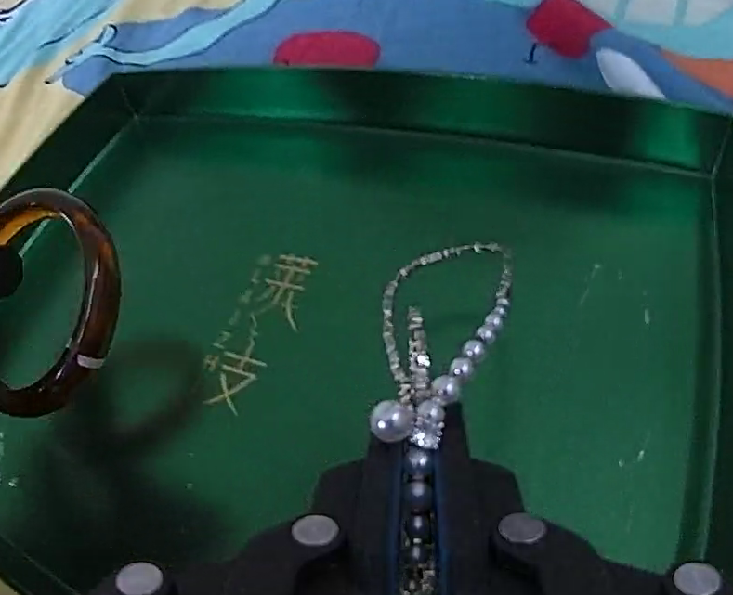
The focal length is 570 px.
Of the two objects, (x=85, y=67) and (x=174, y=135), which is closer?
(x=174, y=135)

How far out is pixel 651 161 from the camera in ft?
0.645

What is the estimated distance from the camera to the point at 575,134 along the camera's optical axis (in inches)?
7.98

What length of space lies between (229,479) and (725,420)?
0.142 metres

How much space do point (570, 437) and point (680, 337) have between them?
4.9cm

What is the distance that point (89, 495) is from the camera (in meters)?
0.164

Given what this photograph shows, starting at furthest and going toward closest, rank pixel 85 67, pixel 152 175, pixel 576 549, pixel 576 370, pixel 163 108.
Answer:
pixel 85 67 > pixel 163 108 > pixel 152 175 > pixel 576 370 > pixel 576 549

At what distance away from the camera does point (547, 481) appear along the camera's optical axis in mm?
141

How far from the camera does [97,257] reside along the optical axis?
16.3 centimetres

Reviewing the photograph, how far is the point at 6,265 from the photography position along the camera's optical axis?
0.176 metres

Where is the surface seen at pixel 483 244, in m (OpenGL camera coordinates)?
(0.040, 0.018, -0.194)

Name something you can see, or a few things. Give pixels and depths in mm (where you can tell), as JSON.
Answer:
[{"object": "shallow green tray", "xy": [426, 107], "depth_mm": 222}, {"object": "amber tortoiseshell bangle", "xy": [101, 292]}]

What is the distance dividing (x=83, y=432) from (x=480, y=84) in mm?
194

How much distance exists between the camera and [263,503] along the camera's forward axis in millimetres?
154

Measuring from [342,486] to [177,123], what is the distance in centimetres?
24.1

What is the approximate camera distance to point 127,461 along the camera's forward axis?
16.9 cm

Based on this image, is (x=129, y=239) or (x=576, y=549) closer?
(x=576, y=549)

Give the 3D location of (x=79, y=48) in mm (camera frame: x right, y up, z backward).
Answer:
(-245, 202, -401)
